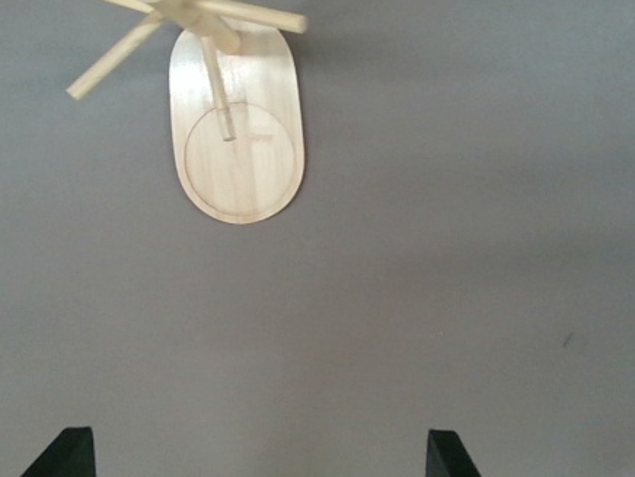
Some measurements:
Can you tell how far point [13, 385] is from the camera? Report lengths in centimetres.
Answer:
I'd estimate 66.2 centimetres.
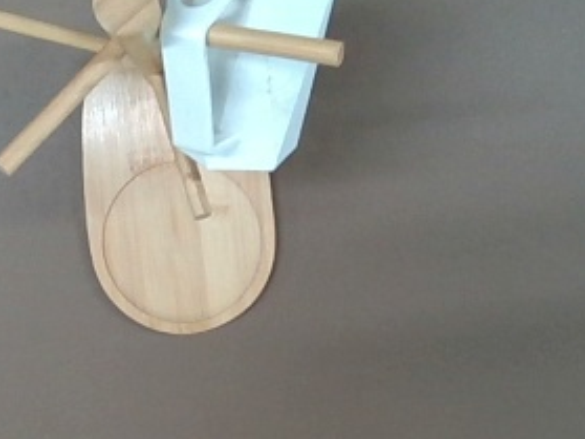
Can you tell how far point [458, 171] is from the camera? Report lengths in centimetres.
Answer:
I'd estimate 62.4 centimetres.
